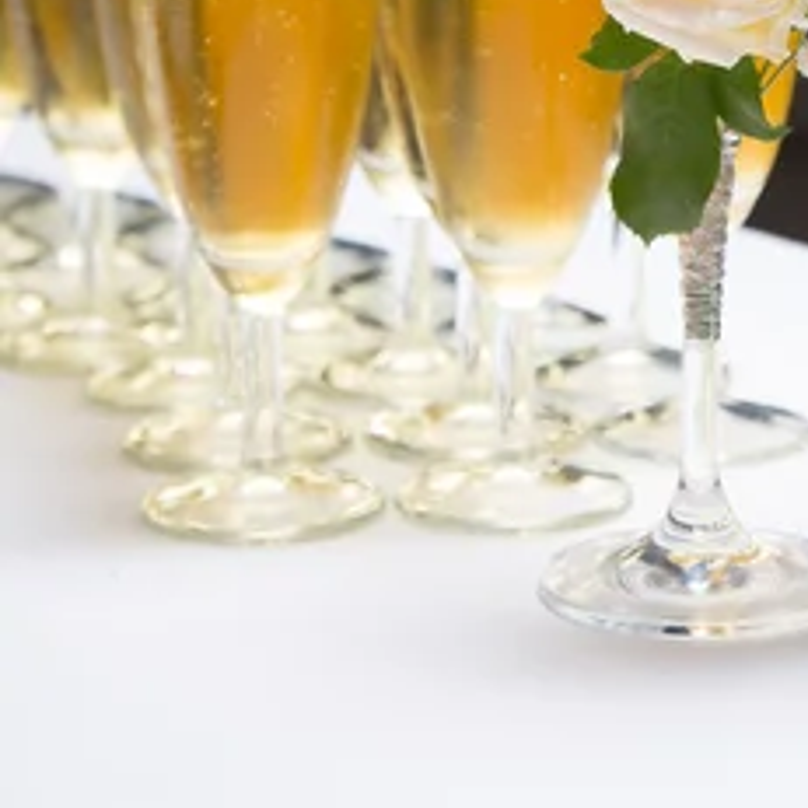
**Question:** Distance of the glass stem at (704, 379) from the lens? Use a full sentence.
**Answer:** The estimated depth of the glass stem at (704, 379) from the camera is 86.7 centimetres.

